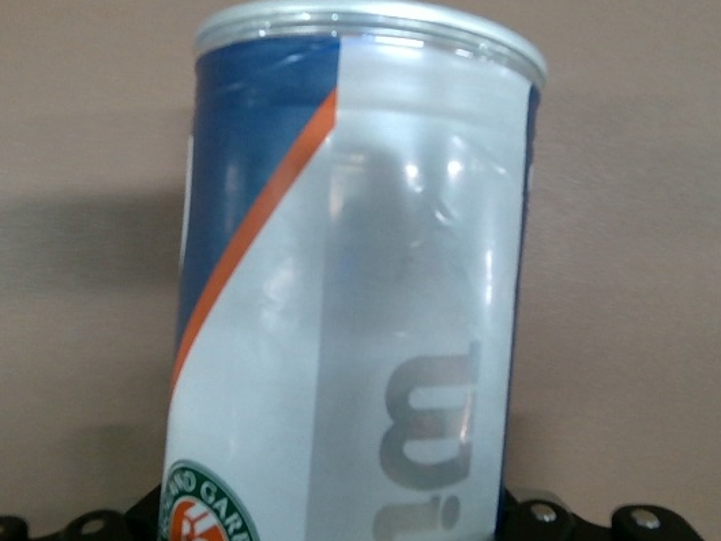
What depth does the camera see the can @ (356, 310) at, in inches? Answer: roughly 3.4 in
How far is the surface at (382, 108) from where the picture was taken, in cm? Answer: roughly 8.4 cm
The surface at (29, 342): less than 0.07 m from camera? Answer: nope
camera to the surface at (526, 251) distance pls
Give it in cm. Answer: roughly 15.9 cm
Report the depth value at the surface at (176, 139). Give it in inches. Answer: roughly 6.1 in
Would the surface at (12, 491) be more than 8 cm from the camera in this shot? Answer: yep
